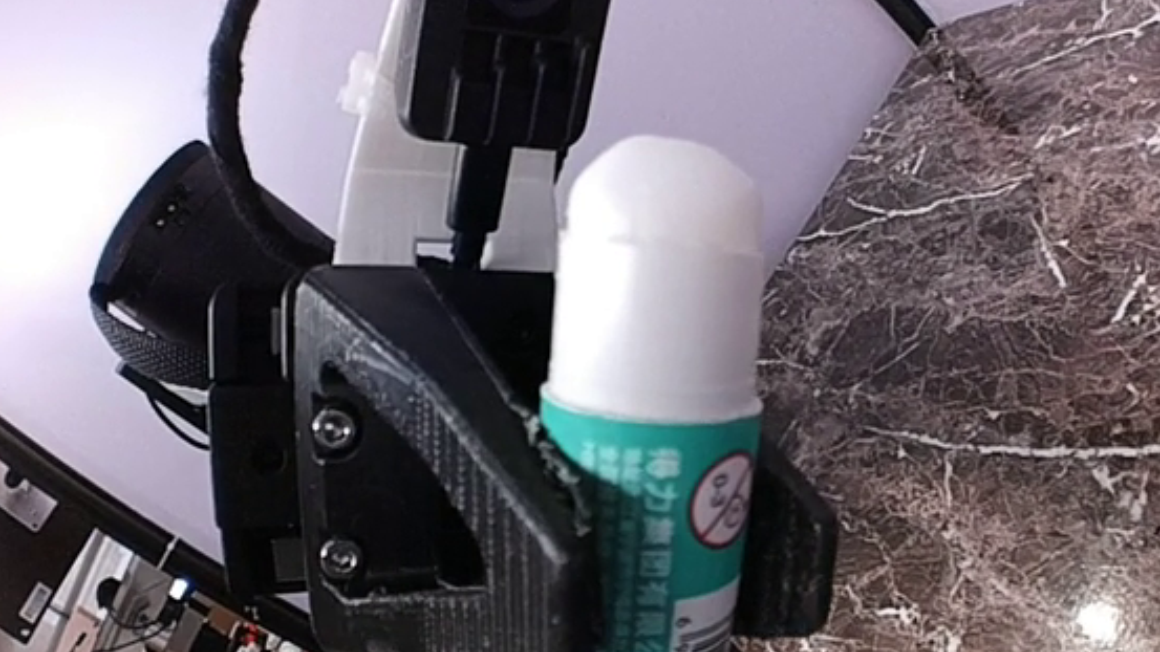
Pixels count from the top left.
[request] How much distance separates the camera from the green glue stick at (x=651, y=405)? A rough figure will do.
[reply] 7 centimetres
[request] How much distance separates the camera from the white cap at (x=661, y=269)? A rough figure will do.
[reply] 6 centimetres
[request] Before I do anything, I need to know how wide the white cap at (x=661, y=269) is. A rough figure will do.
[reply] 2 centimetres
